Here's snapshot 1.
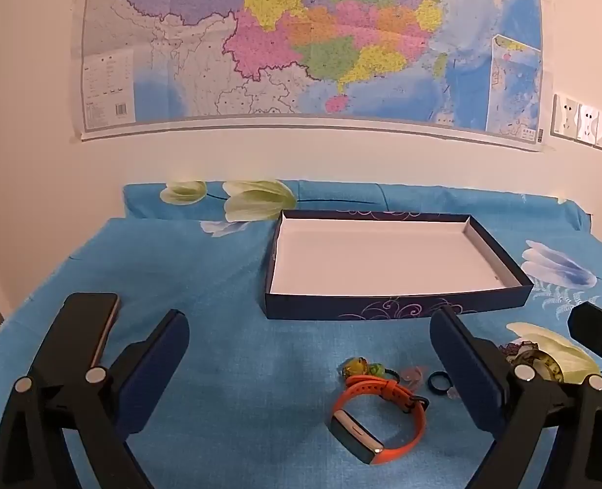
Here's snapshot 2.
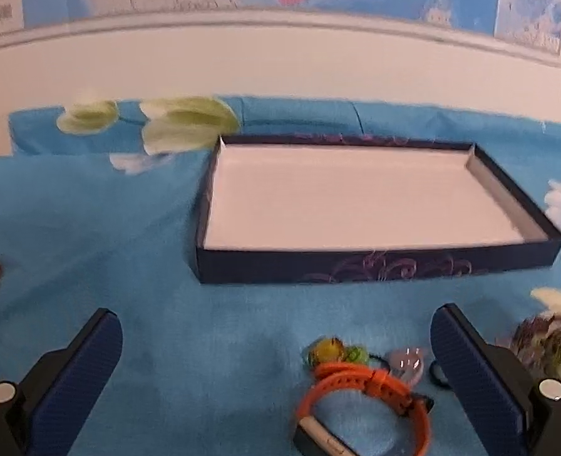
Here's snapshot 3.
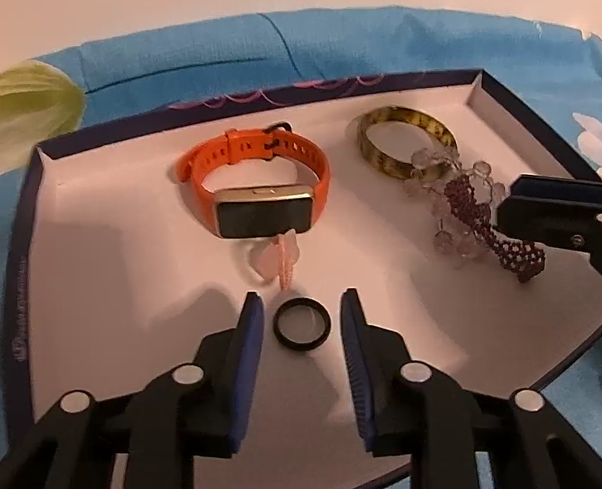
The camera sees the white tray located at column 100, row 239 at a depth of 0.162 meters.
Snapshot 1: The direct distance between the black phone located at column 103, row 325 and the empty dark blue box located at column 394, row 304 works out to 0.284 meters.
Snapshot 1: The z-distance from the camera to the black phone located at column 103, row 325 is 0.242 meters.
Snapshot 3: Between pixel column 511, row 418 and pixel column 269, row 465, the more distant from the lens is pixel column 269, row 465.
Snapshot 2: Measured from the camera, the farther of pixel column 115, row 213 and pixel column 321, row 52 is pixel column 321, row 52.
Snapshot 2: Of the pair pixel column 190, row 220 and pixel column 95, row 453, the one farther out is pixel column 190, row 220.
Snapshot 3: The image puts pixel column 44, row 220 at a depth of 0.156 meters.
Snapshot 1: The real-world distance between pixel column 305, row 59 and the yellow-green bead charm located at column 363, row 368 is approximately 0.428 meters.
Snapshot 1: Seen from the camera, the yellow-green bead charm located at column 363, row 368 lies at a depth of 0.224 meters.
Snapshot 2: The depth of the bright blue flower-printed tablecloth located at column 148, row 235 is 0.295 meters.
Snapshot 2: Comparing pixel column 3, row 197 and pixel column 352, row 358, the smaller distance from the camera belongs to pixel column 352, row 358.
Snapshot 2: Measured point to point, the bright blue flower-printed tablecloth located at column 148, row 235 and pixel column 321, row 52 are 0.304 meters apart.
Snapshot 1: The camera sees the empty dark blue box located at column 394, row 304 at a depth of 0.271 meters.
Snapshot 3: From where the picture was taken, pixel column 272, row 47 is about 0.242 meters away.
